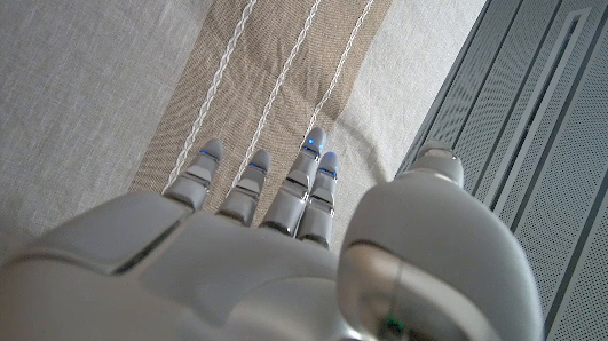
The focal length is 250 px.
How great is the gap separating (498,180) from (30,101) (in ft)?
4.864

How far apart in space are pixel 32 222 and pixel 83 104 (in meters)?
0.173

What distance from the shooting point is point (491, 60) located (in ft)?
4.622

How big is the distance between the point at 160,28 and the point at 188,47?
0.146 feet

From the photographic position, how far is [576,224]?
0.887m

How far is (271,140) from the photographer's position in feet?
1.770

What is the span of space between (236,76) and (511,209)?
1.191 m

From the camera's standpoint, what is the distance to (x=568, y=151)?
99.0cm

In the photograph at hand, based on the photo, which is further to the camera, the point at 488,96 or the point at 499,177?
the point at 488,96

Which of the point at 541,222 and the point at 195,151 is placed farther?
the point at 541,222

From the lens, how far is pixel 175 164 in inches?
18.06

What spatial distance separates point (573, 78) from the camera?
3.548ft

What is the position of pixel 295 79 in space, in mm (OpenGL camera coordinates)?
(-16, 177, -533)

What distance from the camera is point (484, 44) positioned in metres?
1.484

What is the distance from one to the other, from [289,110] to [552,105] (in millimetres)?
1259

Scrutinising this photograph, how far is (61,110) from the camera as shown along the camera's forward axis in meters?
0.372

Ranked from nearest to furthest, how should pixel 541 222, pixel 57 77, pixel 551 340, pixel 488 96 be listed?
pixel 57 77, pixel 551 340, pixel 541 222, pixel 488 96

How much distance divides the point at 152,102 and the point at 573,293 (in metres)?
1.304

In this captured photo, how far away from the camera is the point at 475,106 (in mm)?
1364

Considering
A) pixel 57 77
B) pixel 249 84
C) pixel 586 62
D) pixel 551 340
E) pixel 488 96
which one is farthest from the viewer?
pixel 488 96

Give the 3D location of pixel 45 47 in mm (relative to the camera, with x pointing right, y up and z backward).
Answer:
(-354, 156, -354)

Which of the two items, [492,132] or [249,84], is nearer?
[249,84]

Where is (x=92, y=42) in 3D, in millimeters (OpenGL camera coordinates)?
(-309, 172, -376)
